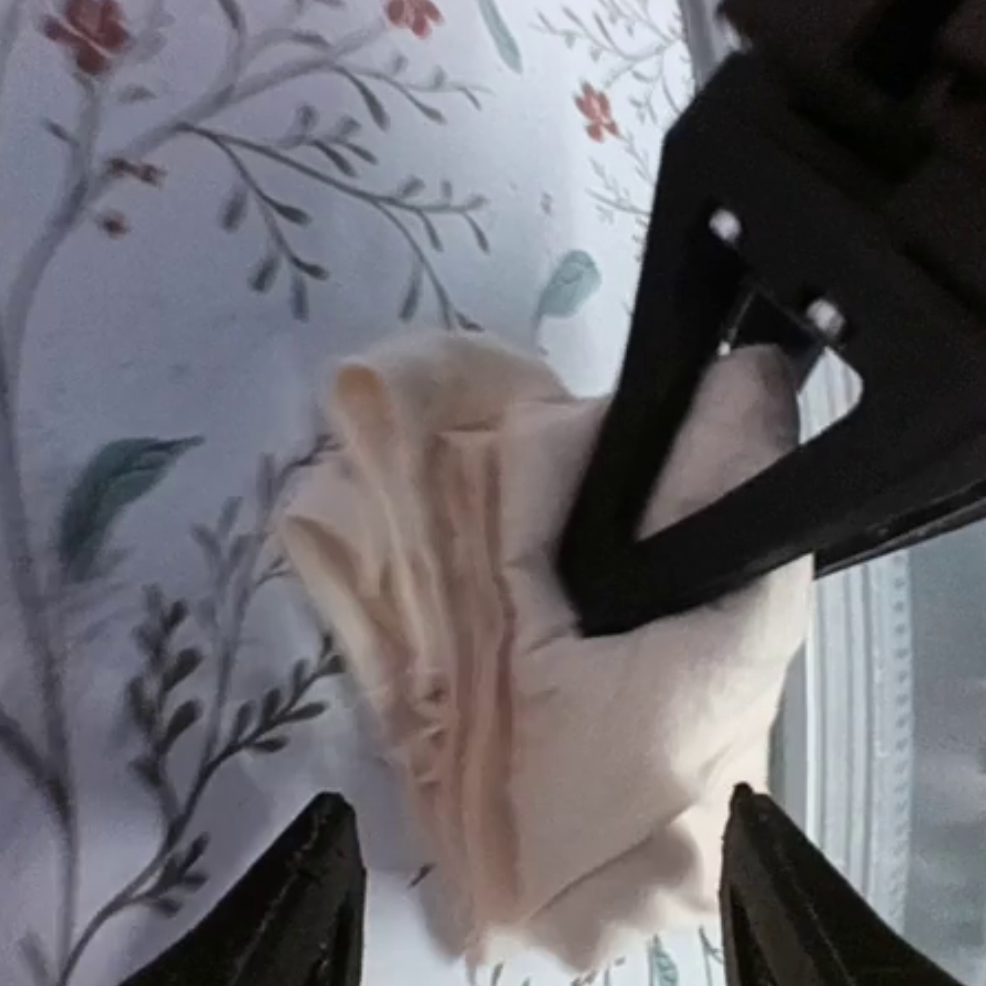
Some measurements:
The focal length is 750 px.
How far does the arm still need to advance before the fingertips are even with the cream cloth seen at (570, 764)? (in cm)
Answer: 1.3
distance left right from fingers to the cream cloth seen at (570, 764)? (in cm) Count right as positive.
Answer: 0.4
